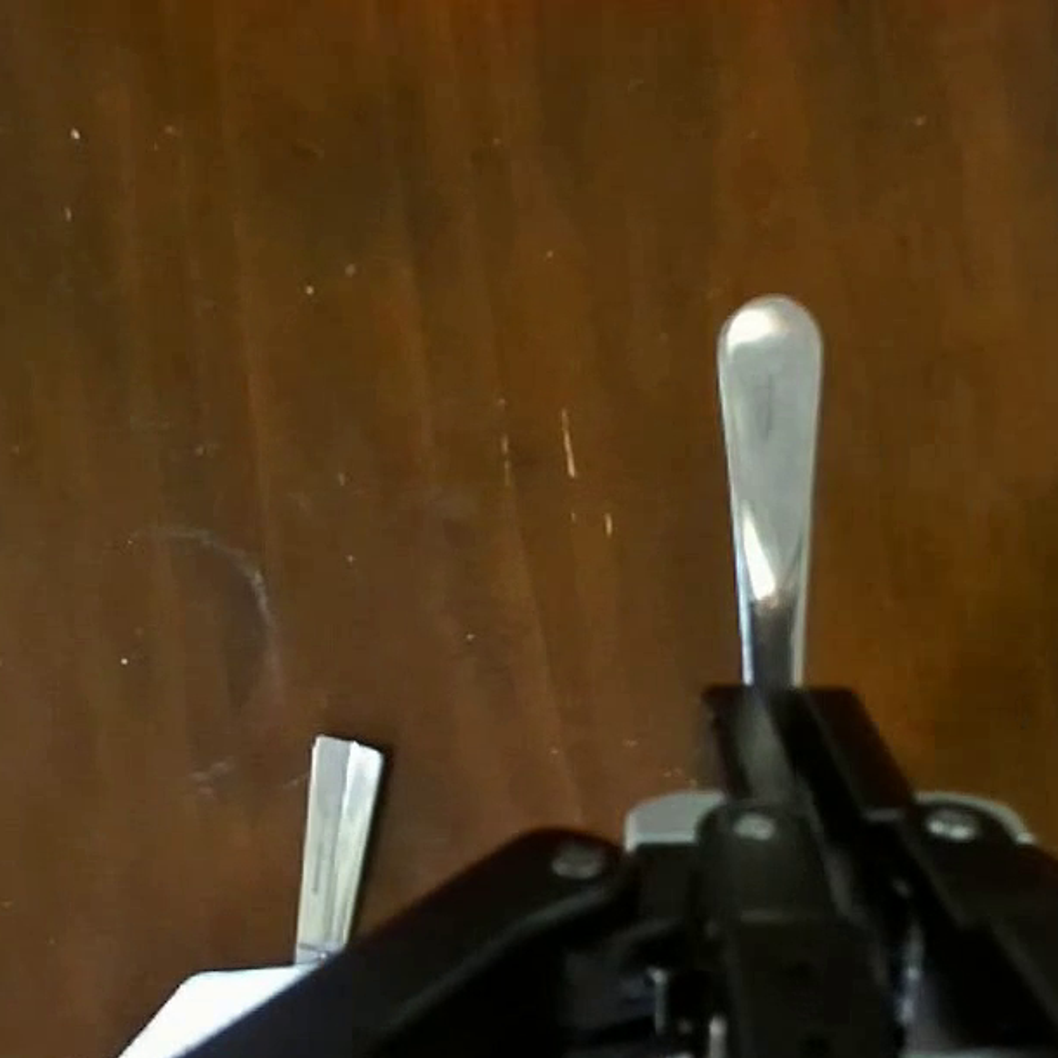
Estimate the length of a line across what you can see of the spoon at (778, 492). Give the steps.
Real size ≈ 1.1 cm
Opposite edges: (729, 492), (814, 492)
Apparent size = 814 - 729 = 85 px
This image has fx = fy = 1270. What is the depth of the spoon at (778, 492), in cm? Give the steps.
Distance from the camera = focal length * real size / apparent size = 1270 * 1.1 / 85 = 16.4 cm
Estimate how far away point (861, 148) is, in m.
0.273
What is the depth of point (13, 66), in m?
0.336
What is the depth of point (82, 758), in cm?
34.3
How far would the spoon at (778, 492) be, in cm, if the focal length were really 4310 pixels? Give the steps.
Distance from the camera = focal length * real size / apparent size = 4310 * 1.1 / 85 = 55.8 cm
